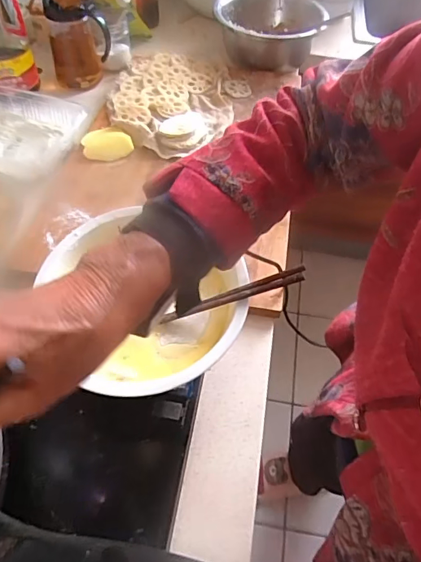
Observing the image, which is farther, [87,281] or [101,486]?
[101,486]

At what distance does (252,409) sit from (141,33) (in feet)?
2.692

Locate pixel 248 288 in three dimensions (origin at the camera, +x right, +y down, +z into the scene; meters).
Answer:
(0.041, 0.006, 0.474)

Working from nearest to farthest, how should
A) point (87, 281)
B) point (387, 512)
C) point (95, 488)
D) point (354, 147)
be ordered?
point (87, 281), point (354, 147), point (387, 512), point (95, 488)

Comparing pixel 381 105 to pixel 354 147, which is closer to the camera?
pixel 381 105

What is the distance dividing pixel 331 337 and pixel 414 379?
0.275m

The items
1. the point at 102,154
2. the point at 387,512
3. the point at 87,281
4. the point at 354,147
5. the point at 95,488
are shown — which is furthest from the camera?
the point at 102,154

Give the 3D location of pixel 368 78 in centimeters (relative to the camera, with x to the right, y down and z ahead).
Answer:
(10.2, -13.1, 27.0)

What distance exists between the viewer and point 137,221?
28.1cm

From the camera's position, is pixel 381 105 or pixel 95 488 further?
pixel 95 488

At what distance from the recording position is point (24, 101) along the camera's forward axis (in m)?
0.748

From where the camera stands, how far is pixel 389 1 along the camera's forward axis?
1267 millimetres

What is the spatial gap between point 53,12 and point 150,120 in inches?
9.96

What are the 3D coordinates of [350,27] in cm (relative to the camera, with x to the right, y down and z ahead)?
(33.6, -60.8, 99.4)

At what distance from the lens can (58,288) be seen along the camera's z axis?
0.819 ft

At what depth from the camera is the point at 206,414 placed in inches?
19.73

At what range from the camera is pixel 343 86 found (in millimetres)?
286

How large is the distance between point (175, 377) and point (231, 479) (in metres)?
0.119

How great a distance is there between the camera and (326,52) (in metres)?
1.008

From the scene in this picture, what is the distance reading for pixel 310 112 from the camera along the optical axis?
30.7 cm

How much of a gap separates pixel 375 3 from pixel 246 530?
144.6cm

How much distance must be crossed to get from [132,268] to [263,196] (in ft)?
0.334

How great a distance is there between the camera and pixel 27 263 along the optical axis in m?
0.581
